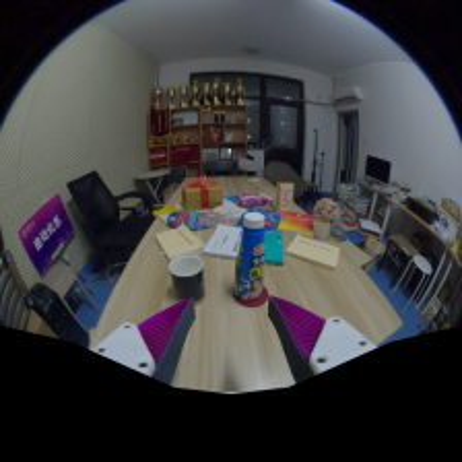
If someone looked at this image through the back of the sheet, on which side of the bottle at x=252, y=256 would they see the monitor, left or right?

left

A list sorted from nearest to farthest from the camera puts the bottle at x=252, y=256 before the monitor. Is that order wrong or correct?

correct

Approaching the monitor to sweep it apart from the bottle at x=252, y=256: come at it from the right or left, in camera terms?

left

